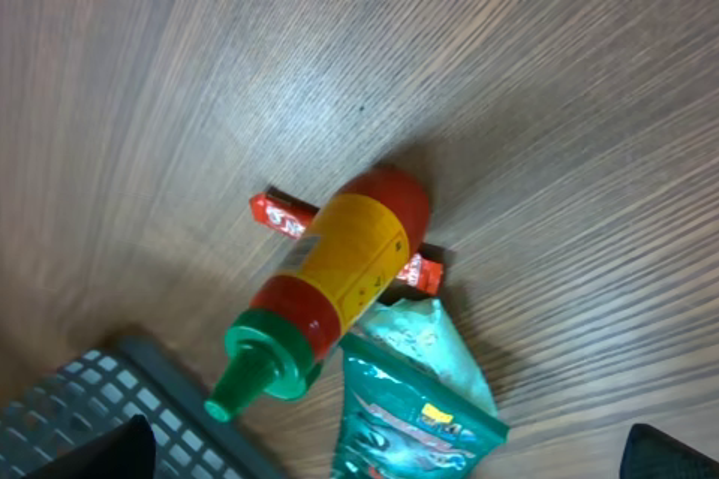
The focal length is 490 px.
Query: Moving at the same steady speed straight from the camera, which could the gripper reach first, the packet at pixel [417, 434] or the bottle at pixel [360, 240]?
Result: the bottle
Query: A rangefinder aimed at the bottle at pixel [360, 240] accidentally measured the packet at pixel [417, 434] instead. Is the resulting reading for the bottle at pixel [360, 240] too high or too low?
Result: too high
